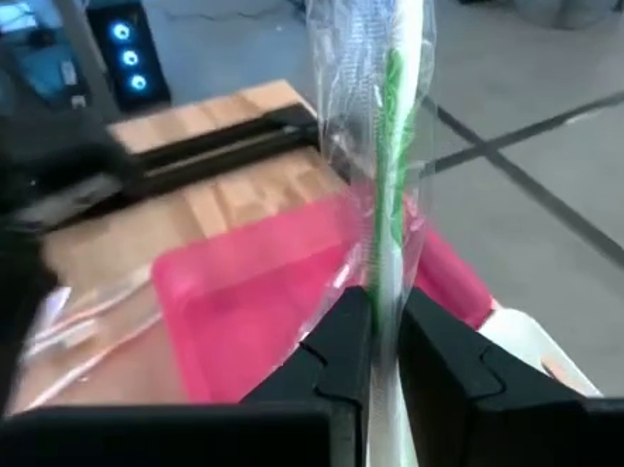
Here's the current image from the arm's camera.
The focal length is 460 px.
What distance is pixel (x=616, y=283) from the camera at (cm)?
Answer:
144.9 centimetres
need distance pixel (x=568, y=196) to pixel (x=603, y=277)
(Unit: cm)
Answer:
41.2 centimetres
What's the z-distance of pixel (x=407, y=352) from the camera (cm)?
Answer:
8.8 centimetres
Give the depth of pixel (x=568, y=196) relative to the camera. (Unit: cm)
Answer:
175.0 centimetres
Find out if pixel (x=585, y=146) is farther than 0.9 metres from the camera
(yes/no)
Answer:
yes
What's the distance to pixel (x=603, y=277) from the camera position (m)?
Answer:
1.469 metres
